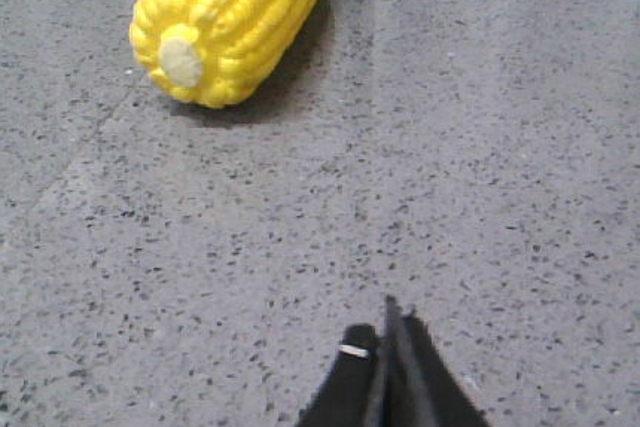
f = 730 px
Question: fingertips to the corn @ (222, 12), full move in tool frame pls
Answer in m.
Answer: Left by 0.05 metres; up by 0.04 metres; forward by 0.15 metres

